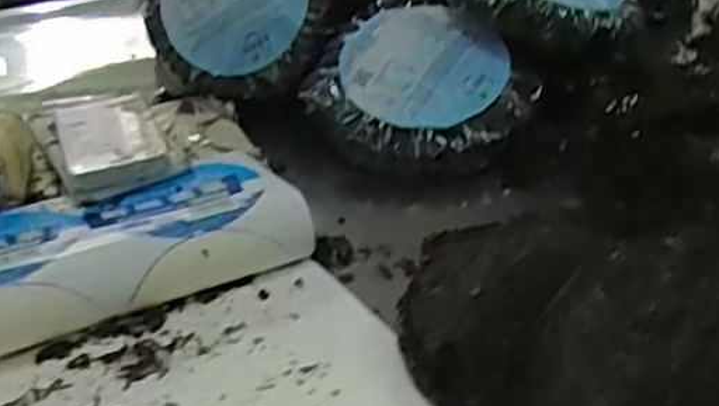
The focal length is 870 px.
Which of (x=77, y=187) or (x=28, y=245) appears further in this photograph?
(x=77, y=187)

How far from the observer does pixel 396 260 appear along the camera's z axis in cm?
66.4

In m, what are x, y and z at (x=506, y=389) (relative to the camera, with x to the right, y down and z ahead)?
(0.080, 0.101, 0.475)

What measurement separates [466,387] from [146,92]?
0.488 m

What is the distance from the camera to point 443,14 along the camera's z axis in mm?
812

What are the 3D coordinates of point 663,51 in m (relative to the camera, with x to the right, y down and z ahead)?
(0.321, -0.160, 0.930)

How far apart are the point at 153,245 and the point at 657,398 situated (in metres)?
0.340

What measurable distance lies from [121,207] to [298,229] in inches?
5.35

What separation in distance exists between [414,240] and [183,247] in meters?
0.191

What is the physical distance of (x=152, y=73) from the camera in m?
0.914

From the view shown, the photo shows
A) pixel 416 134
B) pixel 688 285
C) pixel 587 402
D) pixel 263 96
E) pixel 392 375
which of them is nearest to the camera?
pixel 587 402

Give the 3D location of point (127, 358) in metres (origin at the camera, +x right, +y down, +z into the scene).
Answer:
(-0.151, 0.101, 0.562)

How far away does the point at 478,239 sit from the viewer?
61.5cm

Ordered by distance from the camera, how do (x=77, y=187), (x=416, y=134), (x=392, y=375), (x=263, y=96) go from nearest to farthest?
(x=392, y=375) → (x=77, y=187) → (x=416, y=134) → (x=263, y=96)

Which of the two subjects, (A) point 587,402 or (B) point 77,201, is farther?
(B) point 77,201

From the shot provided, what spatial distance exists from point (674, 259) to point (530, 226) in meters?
0.147

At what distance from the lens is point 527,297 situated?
1.799ft

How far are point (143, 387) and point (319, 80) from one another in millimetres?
344

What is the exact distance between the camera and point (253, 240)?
61.2cm

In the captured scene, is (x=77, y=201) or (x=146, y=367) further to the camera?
(x=77, y=201)

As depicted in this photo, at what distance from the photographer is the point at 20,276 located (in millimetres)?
559

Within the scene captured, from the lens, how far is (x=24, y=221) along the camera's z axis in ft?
2.065

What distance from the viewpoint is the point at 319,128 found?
2.652 ft
